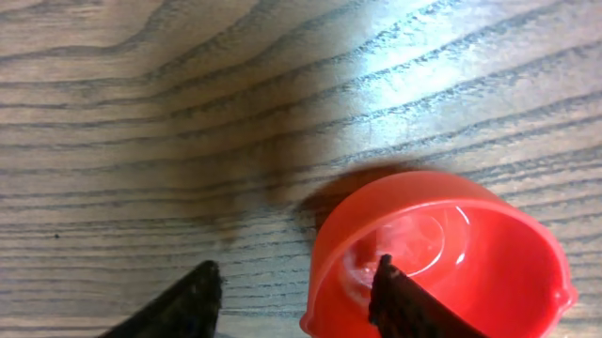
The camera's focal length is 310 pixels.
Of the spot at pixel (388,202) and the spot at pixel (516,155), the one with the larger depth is the spot at pixel (516,155).
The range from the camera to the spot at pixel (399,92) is 94 millimetres.
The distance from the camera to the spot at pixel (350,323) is 97 millimetres.
